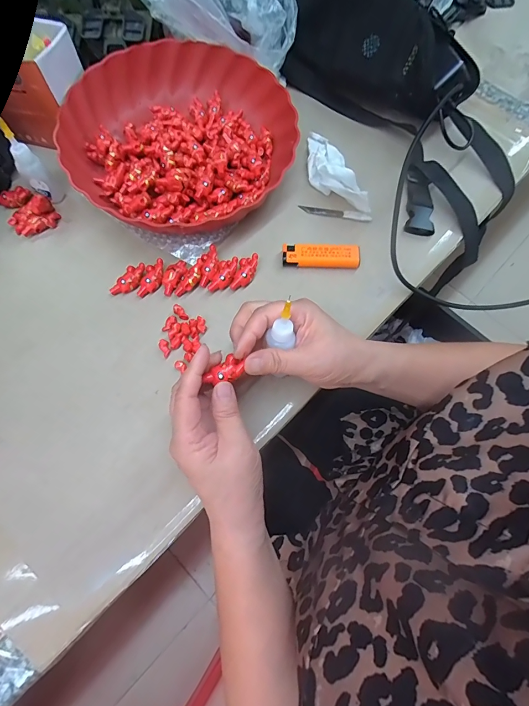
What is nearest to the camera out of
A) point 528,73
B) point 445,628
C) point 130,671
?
point 445,628

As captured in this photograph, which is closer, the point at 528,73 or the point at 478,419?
the point at 478,419

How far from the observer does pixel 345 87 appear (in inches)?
17.76

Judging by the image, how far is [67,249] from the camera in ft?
1.239

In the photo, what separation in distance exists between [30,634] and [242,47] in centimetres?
58.8

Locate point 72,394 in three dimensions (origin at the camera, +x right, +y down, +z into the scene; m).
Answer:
(-0.178, 0.038, 0.324)

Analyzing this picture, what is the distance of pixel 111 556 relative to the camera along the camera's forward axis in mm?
285

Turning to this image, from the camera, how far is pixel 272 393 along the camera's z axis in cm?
33.6

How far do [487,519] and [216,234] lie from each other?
0.331m

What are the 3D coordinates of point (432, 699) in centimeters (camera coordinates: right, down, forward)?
(7.1, 14.5, 14.7)

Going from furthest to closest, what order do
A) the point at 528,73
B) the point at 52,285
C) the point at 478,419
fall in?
1. the point at 528,73
2. the point at 52,285
3. the point at 478,419

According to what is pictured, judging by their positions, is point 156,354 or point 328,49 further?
point 328,49

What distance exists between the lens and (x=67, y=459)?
1.000 feet

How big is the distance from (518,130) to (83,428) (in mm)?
629

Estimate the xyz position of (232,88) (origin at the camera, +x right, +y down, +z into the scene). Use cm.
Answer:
(-3.8, -31.7, 42.0)

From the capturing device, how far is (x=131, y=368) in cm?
33.7

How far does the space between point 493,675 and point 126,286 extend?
14.55 inches

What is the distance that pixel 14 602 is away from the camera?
27.2cm

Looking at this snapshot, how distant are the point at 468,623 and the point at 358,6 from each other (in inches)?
22.01

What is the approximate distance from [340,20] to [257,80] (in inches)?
4.54

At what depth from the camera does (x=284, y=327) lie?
0.273 metres

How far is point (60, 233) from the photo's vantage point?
1.271 feet

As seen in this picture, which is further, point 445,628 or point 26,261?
point 26,261
